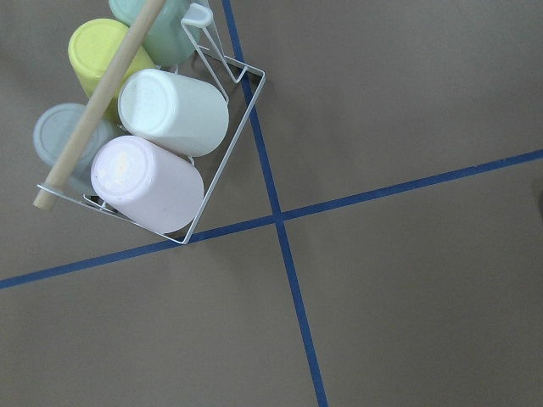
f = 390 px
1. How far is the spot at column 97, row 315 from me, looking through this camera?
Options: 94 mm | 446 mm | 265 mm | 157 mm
446 mm
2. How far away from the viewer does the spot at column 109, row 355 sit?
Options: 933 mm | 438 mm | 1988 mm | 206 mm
438 mm
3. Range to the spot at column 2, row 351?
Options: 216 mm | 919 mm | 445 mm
445 mm
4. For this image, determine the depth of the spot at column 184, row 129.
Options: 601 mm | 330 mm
330 mm
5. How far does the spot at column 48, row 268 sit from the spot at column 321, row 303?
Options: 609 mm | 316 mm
316 mm
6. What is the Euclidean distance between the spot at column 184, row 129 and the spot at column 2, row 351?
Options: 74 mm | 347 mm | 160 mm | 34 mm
347 mm
